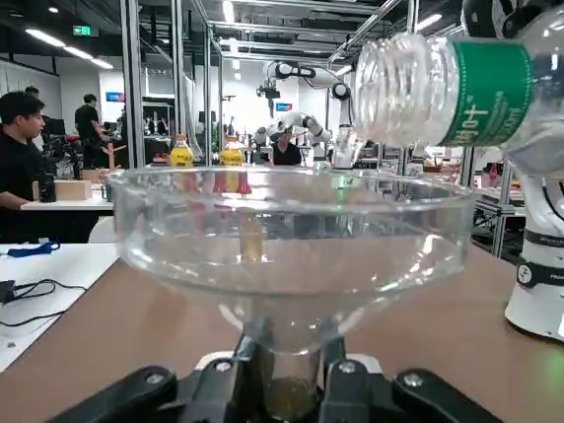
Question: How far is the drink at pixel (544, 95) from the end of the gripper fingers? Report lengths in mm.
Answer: 149

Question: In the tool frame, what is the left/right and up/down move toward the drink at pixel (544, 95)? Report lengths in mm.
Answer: right by 108; up by 100

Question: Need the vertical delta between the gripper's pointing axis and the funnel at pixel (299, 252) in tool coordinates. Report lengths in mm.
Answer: up by 48

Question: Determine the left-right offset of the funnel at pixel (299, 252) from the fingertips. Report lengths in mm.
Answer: right by 5

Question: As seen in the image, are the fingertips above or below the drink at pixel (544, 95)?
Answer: below

